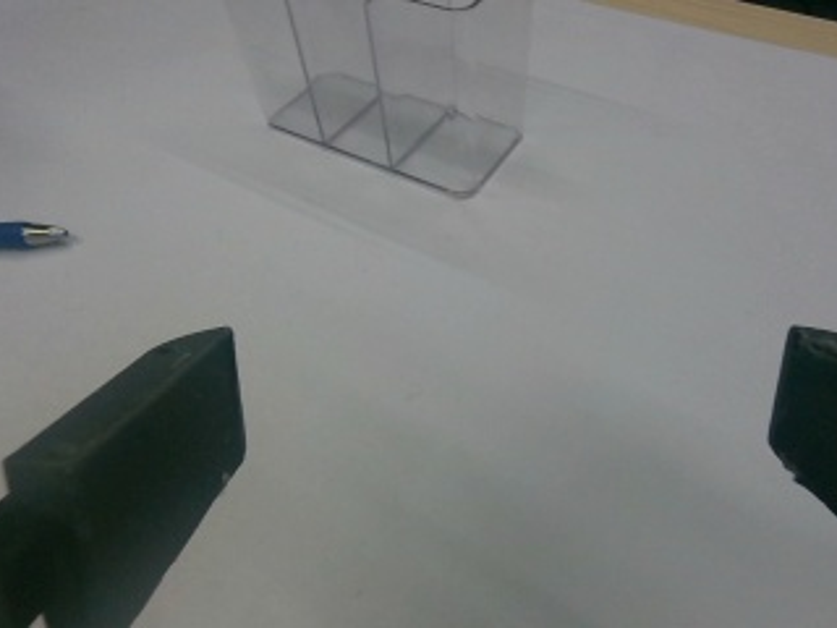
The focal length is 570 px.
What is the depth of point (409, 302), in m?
0.228
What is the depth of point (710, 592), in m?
0.161
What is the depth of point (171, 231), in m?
0.258
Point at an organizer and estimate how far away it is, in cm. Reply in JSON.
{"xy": [401, 74], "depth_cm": 22.5}
